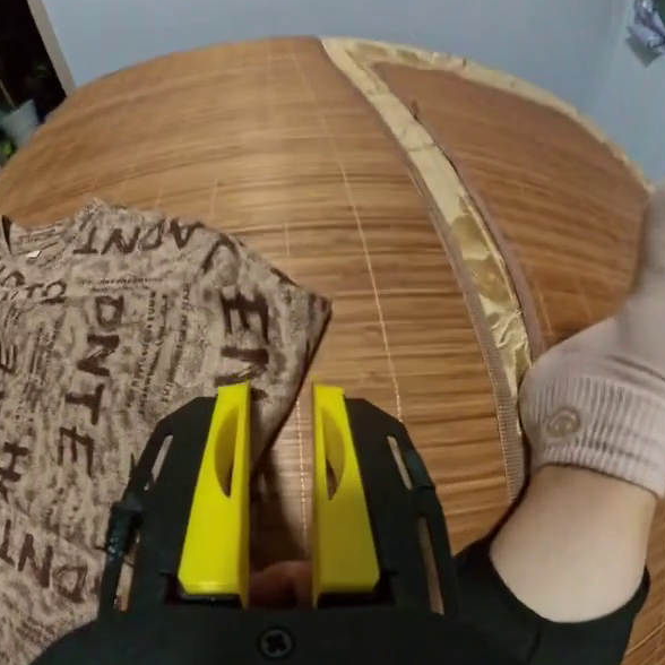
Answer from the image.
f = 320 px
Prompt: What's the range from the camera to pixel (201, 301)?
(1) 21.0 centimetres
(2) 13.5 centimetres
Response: (1)

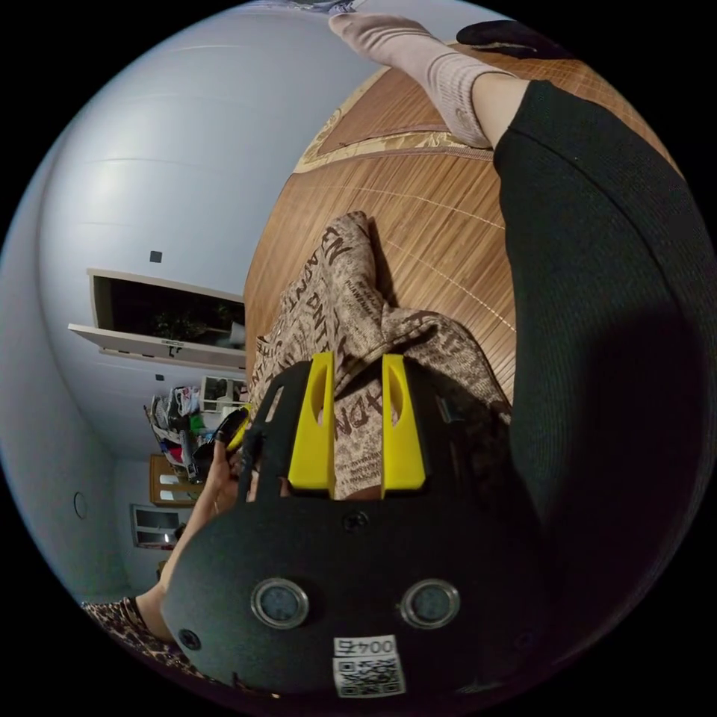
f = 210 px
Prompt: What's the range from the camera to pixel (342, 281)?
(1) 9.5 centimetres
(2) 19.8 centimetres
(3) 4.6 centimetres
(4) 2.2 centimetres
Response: (2)

